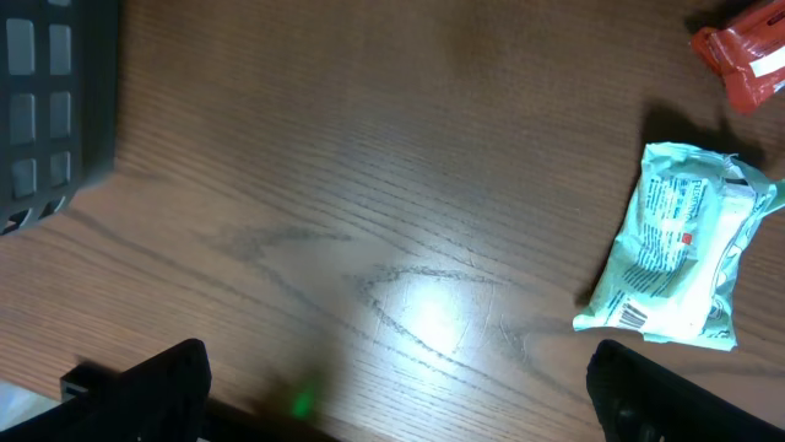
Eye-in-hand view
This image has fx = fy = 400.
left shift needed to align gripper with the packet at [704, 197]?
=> no
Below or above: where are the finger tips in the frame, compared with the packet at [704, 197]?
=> below
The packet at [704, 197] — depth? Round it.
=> 19 centimeters
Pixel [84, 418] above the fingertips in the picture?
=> no
